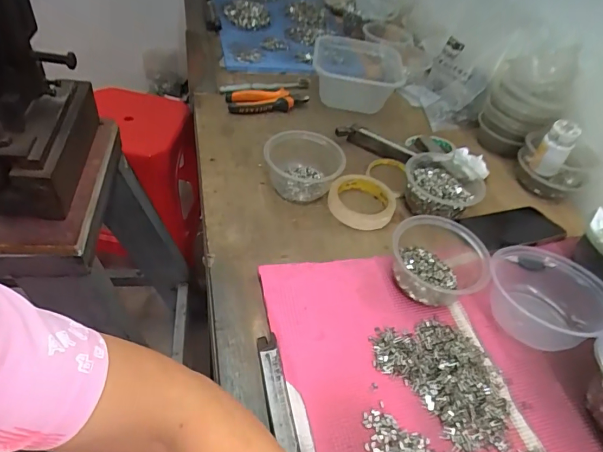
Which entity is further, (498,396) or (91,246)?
(91,246)

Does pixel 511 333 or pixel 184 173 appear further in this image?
pixel 184 173

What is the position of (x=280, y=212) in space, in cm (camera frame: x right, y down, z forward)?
(-2.9, -1.8, 58.4)

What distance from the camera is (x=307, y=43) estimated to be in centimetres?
90.3

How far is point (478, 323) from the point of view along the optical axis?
0.504 meters

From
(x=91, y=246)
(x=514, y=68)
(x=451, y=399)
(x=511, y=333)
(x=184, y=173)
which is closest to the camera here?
(x=451, y=399)

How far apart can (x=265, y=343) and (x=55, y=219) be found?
343 millimetres

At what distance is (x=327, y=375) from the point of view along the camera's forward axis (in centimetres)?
42.8

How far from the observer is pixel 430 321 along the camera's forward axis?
0.486 m

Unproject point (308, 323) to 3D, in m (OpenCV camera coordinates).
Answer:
(0.008, 0.108, 0.465)

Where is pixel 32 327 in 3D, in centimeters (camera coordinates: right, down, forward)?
(-15.4, 5.8, 24.1)

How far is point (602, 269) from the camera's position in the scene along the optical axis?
0.562m

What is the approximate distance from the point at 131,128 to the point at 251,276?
79.9 cm

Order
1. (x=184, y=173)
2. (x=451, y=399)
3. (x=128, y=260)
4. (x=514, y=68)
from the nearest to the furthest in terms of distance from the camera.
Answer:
(x=451, y=399)
(x=514, y=68)
(x=128, y=260)
(x=184, y=173)

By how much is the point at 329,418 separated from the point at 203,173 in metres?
0.381

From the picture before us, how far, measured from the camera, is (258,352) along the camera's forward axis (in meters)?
0.439

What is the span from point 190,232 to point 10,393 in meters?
1.038

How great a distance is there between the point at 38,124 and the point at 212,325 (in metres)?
0.362

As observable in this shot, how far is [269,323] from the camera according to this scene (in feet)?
1.493

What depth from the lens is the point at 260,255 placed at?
534 millimetres

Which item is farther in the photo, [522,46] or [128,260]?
[128,260]

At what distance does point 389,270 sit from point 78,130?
52.0 centimetres

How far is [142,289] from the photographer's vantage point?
1.117 meters
